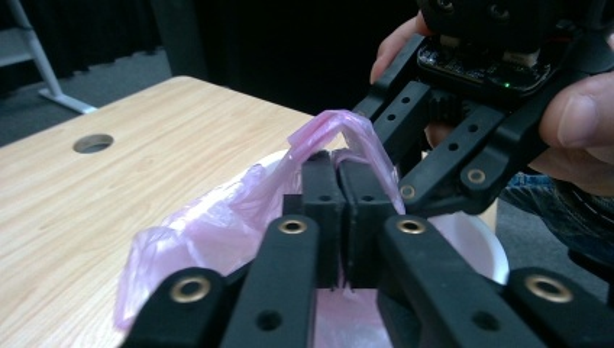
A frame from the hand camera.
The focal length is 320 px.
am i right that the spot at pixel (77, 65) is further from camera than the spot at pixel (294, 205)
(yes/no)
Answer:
Yes
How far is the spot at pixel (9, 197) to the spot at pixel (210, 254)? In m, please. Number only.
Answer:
0.372
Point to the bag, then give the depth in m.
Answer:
(216, 218), 0.122 meters
